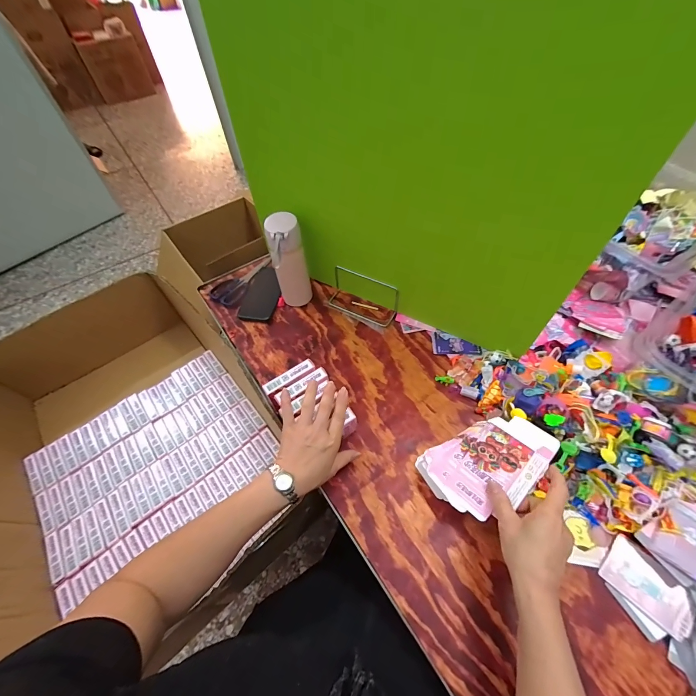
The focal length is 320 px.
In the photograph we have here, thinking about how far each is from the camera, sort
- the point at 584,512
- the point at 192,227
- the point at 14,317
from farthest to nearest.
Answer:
the point at 14,317, the point at 192,227, the point at 584,512

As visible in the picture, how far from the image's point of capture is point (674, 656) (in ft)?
1.207

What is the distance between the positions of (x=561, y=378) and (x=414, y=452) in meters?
0.274

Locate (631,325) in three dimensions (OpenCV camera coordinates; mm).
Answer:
(539, -43, 603)

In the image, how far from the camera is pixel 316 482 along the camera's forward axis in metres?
0.425

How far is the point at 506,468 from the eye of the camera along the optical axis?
434 mm

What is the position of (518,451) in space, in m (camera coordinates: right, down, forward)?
(0.237, 0.144, 0.439)

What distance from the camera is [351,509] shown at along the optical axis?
476 millimetres

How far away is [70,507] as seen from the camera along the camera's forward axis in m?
0.612

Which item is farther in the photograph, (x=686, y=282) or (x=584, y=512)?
(x=686, y=282)

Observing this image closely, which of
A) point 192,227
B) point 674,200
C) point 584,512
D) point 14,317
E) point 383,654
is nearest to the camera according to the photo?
point 383,654

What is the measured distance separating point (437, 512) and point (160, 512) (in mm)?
505

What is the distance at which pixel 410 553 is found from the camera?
1.444 feet

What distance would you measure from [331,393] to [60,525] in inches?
23.00

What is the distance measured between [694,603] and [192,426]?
2.721 feet

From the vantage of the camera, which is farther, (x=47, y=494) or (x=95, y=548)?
(x=47, y=494)

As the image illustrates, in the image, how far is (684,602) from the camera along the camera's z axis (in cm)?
38.4

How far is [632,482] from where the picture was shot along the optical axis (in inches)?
17.74

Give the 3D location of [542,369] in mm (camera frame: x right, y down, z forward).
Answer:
(335, 37, 547)

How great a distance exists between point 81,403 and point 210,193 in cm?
178.4

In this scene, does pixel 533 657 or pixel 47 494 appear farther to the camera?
pixel 47 494

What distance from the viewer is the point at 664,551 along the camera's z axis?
1.331 feet

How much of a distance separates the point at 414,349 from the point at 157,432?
1.917 feet
